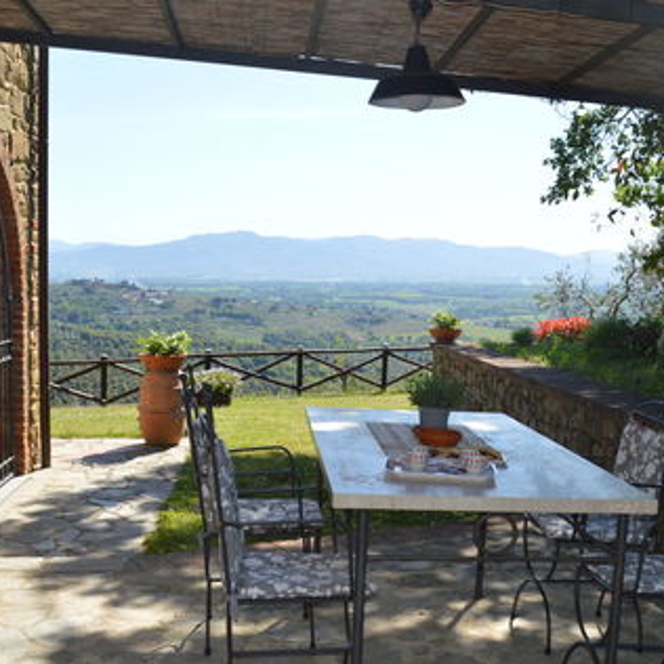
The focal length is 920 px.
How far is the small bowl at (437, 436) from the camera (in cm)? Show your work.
Edge pixels: (414, 434), (462, 437)
True size ≈ 20.3 cm
Size in pixels = sqrt((462 - 414)^2 + (437 - 434)^2) = 48 px
Depth = focal length * true size / size in pixels = 920 * 20.3 / 48 = 389.1 cm
